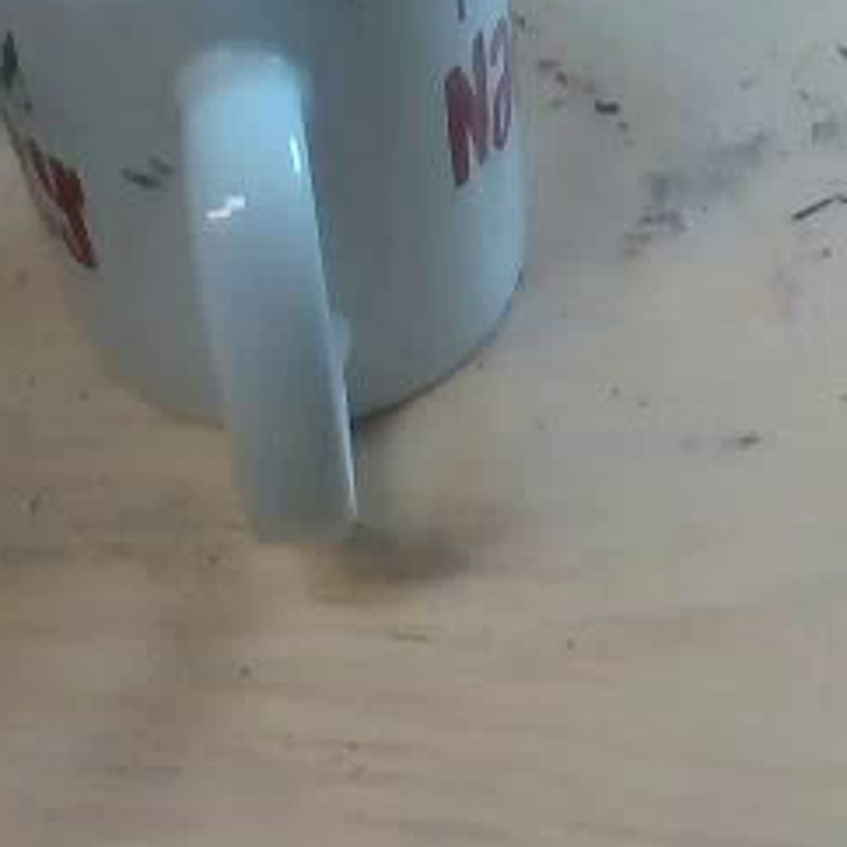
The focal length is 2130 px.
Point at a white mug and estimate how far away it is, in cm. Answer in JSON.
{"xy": [218, 19], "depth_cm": 28.1}
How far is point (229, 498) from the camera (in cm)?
34.7
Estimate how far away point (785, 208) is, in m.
0.37
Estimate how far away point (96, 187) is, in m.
0.31
